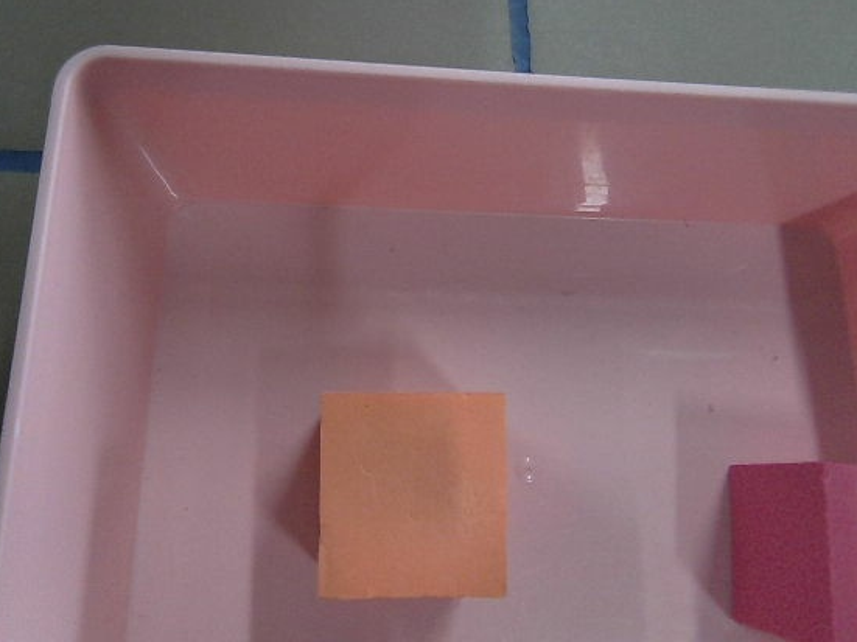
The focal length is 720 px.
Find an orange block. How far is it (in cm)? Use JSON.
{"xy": [414, 487], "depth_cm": 23.1}
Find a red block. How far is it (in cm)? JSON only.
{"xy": [822, 529], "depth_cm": 24.8}
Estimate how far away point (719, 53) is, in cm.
36.4
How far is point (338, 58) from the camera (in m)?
0.341
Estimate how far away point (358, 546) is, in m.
0.225
